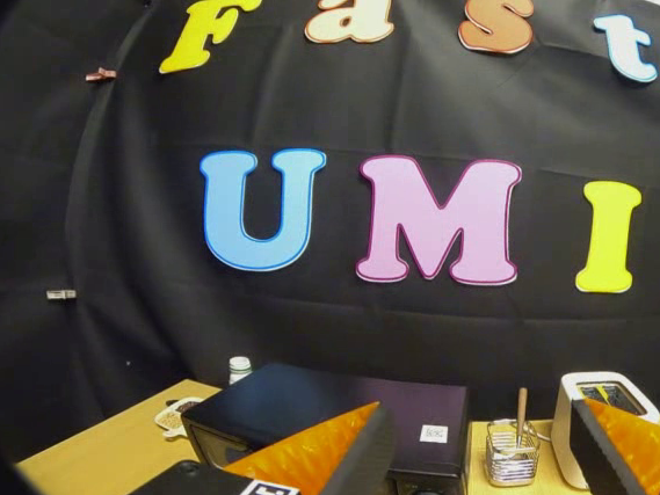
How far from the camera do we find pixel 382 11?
88.1 centimetres

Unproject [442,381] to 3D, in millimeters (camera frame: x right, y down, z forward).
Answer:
(245, 370, 827)

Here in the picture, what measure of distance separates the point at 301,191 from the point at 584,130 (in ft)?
2.366

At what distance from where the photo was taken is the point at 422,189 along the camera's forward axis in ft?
2.762

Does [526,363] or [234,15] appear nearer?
[526,363]

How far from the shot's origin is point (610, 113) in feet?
2.340

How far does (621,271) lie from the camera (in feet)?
2.320

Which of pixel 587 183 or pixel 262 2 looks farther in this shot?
pixel 262 2

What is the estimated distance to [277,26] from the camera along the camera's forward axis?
961 millimetres

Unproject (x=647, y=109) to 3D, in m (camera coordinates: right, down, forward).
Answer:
(0.791, -0.446, 0.679)

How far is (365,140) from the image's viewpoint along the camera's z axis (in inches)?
34.74

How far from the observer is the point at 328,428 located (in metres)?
0.127

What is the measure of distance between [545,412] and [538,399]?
0.047 m

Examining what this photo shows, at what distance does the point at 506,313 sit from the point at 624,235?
0.373 m

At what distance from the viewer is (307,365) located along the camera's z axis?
36.31 inches

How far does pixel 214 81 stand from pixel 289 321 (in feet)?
2.624

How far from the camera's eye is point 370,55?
0.881 metres

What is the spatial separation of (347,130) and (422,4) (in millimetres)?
483

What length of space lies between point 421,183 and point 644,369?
0.807 meters

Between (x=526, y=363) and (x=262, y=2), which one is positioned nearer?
(x=526, y=363)

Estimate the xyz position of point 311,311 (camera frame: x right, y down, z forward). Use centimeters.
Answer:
(-5.1, 17.2, 91.7)
